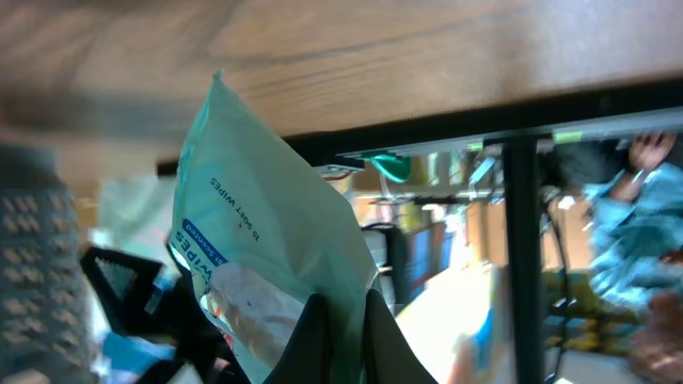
the depth at point x=32, y=321? -> ~0.310 m.
the depth at point x=529, y=335? -> ~0.251 m.
the depth at point x=190, y=200? -> ~0.096 m.
the depth at point x=234, y=193? -> ~0.092 m.
the depth at point x=209, y=115? -> ~0.094 m.
the depth at point x=256, y=16? -> ~0.123 m.
